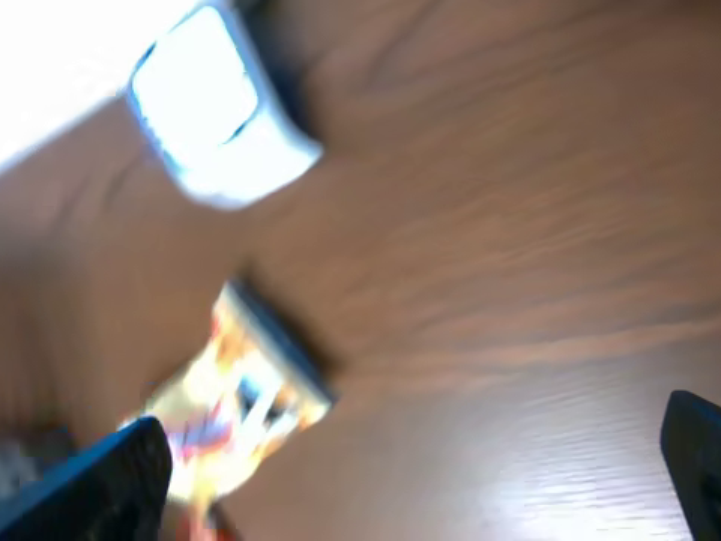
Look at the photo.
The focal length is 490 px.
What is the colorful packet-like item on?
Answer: It is on the brown wood-grain surface.
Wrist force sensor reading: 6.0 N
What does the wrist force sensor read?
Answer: 6.0 N
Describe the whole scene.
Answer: A brown wood-grain surface fills most of the blurry view, with a bright reflection at the lower right. On the left are a colorful packet-like item and, above it in the image, a whitish object with a bluish outline. Dark gripper fingertips show at the lower left and right edges, and a bright white area fills the top left corner.
Okay, the point at x=305, y=206 versus the point at x=99, y=358: which one's closer to the camera?
Answer: The point at x=305, y=206
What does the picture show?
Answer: A blurry view of a brown wood-grain surface with a colorful packet-like item and a whitish, rounded object on it.
How far away does the snack bag located at x=248, y=392 sit from the point where this was shot? A rough figure will do.
Answer: 38 cm
What's the range from the camera to the point located at x=217, y=104? A rough figure will do.
Answer: 35 cm
